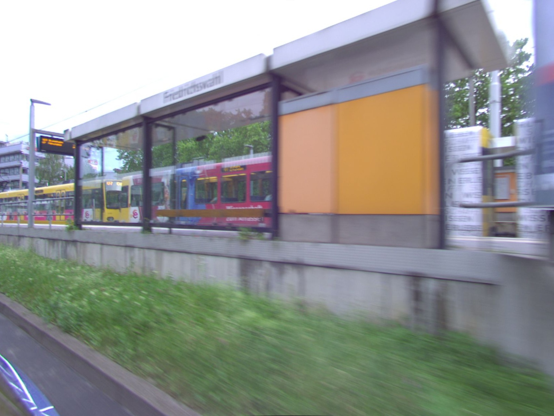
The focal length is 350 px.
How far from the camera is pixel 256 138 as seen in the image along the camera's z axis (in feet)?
118

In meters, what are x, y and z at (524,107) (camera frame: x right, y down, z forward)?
(1.74, -0.69, 2.35)

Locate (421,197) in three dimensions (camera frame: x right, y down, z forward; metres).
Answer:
(1.52, -0.11, 3.55)

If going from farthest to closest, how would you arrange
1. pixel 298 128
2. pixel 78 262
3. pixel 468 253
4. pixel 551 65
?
pixel 78 262, pixel 298 128, pixel 468 253, pixel 551 65

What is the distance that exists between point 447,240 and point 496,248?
0.61 meters

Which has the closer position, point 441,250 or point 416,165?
point 441,250

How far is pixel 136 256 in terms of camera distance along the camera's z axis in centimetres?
733

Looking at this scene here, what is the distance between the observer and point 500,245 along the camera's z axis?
11.2ft

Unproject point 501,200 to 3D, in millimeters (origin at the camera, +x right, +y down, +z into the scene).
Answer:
(2116, -69, 3152)

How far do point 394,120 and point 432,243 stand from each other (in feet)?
4.47

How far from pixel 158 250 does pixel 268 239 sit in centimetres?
293

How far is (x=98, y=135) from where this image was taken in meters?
8.77

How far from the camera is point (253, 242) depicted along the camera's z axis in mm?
5085

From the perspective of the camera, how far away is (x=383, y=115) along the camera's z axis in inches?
151

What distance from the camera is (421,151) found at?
11.7 ft

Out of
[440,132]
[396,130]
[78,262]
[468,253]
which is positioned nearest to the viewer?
[468,253]

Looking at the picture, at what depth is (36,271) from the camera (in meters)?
6.96

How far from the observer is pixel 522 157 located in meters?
2.34

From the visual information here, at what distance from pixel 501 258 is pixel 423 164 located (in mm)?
1131

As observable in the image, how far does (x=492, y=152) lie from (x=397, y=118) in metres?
1.01

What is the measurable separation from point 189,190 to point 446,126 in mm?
13462

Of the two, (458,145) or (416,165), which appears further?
(416,165)

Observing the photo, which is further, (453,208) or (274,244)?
(274,244)
